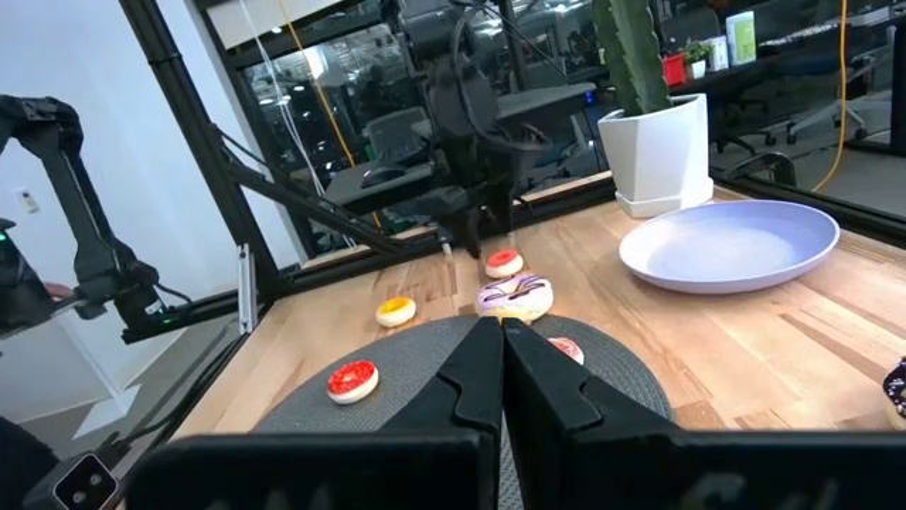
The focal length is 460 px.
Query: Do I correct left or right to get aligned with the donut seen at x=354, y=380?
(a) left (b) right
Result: a
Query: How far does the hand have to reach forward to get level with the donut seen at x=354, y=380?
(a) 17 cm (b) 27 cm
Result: b
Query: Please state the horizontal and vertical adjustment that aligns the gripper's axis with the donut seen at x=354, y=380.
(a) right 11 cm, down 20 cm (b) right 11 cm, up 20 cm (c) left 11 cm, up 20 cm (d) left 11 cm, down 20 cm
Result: d
